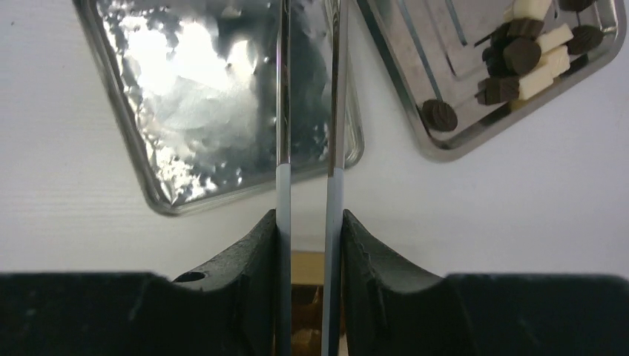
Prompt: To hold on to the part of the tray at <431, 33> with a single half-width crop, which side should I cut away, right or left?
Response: left

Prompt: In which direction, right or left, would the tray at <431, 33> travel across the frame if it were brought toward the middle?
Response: left

